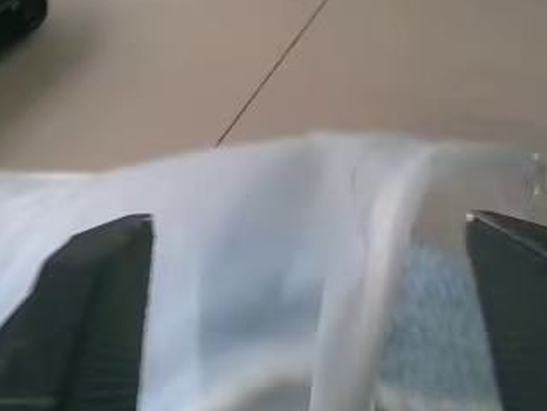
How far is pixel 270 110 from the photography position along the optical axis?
0.32m

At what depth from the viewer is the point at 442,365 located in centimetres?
20.9

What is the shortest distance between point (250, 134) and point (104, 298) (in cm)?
23.0

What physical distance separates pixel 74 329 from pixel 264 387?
133mm

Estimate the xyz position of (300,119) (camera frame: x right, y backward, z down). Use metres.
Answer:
(0.012, -0.314, -0.040)

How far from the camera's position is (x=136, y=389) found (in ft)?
0.28

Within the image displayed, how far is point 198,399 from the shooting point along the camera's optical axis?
0.19m

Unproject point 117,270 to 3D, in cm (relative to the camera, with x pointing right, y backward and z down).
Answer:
(-1.9, -8.1, 0.8)

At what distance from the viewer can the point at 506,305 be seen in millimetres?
89

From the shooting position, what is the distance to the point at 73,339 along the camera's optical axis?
6.6cm

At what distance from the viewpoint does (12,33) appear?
353mm

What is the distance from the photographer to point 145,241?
0.319ft

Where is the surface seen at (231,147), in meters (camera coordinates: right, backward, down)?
(-0.019, -0.289, -0.025)

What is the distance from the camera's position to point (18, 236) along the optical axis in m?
0.25
